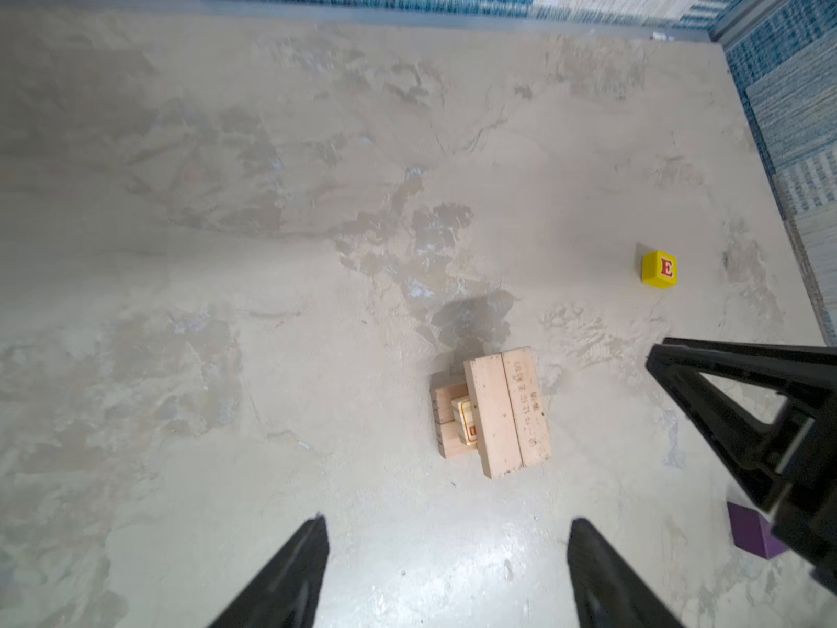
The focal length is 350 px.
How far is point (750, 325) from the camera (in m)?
0.433
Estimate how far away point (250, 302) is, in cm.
25.8
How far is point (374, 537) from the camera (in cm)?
25.7
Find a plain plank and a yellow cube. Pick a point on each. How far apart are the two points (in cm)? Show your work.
Plain plank: at (484, 369), depth ~ 24.5 cm
Yellow cube: at (658, 262), depth ~ 37.2 cm
Offset across the image ~ 21.4 cm
Depth offset = 37.2 - 24.5 = 12.7 cm
Distance = sqrt(offset across the image**2 + depth offset**2) = sqrt(21.4**2 + 12.7**2) = 24.9 cm
